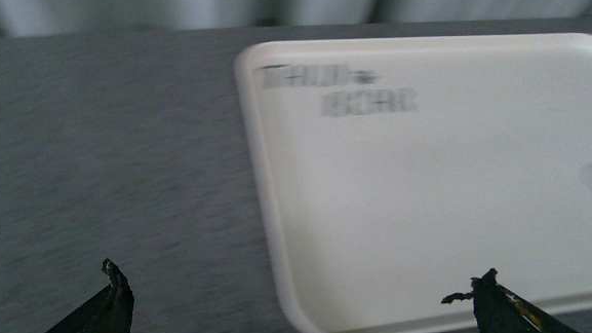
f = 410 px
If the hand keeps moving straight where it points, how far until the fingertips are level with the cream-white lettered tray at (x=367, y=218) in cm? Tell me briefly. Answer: 15.8 cm more.
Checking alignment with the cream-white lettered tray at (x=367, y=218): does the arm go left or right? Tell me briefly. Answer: Right.
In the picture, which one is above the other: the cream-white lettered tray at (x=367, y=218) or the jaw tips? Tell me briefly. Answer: The cream-white lettered tray at (x=367, y=218) appears above the jaw tips in the picture.
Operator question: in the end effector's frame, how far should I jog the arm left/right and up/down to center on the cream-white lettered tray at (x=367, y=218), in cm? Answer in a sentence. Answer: Go 6.2 cm to the right and 7.6 cm down.
